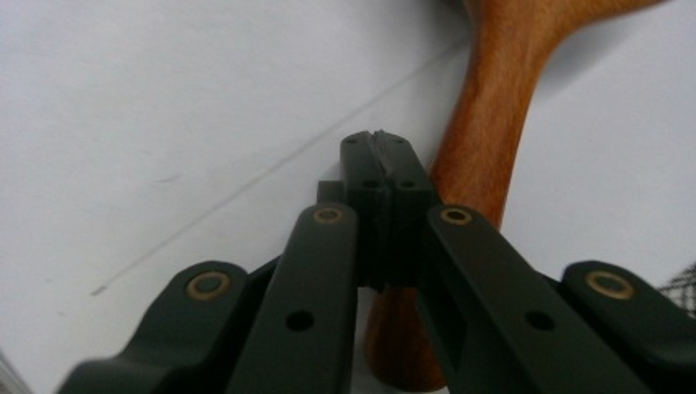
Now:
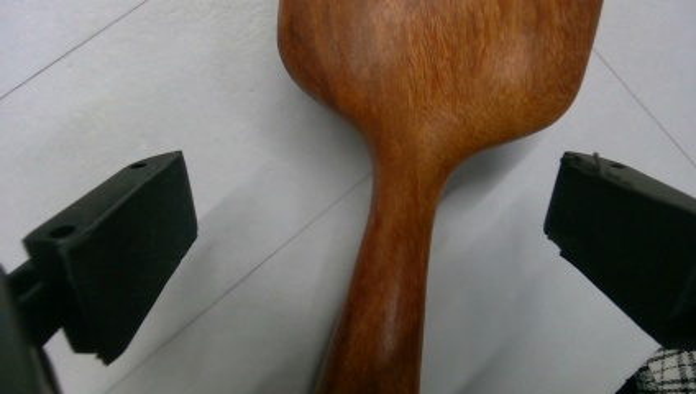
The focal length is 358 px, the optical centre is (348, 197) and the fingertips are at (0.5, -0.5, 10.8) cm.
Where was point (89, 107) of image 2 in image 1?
out of view
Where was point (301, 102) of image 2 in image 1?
out of view
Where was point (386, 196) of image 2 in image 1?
[490, 62]
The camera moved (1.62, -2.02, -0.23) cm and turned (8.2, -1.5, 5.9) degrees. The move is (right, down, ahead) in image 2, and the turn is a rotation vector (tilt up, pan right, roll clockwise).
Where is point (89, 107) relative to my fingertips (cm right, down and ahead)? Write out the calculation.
Same point in image 1: out of view, so can't triangulate
Depth by eye ~ 11.4 cm
Right of the camera ~ -8.4 cm
Down from the camera ~ -2.9 cm
Offset = (right, down, depth) - fingertips = (-8.4, -2.9, 11.4) - (0.5, -0.5, 10.8) = (-8.9, -2.4, 0.6) cm
Between the fingers? no
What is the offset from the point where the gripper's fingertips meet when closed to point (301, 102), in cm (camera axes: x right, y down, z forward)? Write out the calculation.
Same point in image 1: out of view, so can't triangulate
Depth by eye ~ 11.9 cm
Right of the camera = (x - centre x) * depth / focal length = (301 - 348) * 11.9 / 358 = -1.6 cm
Down from the camera = (y - centre y) * depth / focal length = (102 - 197) * 11.9 / 358 = -3.2 cm
Offset = (right, down, depth) - fingertips = (-1.6, -3.2, 11.9) - (0.5, -0.5, 10.8) = (-2.1, -2.7, 1.1) cm
Between the fingers? no
